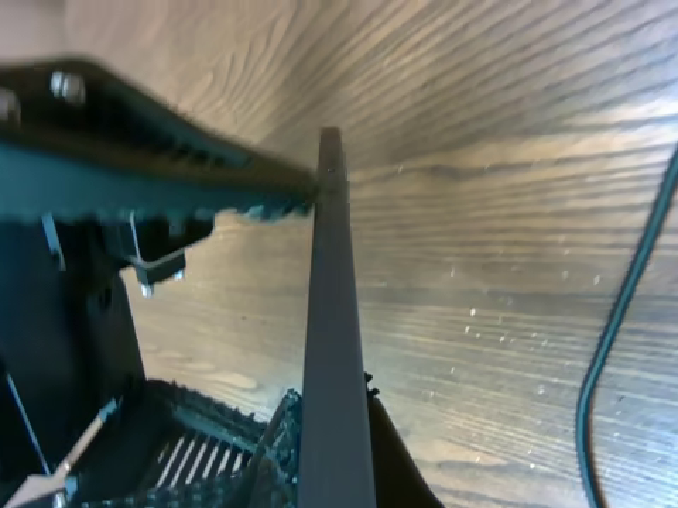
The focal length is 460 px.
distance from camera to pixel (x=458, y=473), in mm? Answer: About 263 mm
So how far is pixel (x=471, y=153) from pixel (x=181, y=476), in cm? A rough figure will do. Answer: About 18 cm
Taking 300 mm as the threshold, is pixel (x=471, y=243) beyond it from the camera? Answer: No
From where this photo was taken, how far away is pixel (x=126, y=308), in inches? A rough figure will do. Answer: About 7 in
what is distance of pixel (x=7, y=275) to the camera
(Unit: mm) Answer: About 120 mm
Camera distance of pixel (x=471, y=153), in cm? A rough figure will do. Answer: About 22 cm
